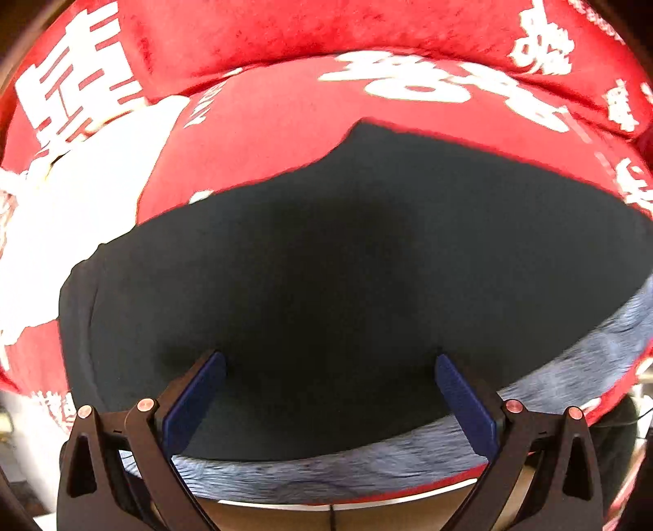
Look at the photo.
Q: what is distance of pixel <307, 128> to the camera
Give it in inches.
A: 7.3 in.
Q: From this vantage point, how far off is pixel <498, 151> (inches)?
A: 6.3 in.
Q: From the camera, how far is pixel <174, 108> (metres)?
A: 0.260 m.
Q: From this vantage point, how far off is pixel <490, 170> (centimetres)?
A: 15.4 cm.
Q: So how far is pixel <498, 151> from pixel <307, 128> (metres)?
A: 0.166 m.
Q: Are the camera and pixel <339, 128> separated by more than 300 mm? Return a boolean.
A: False
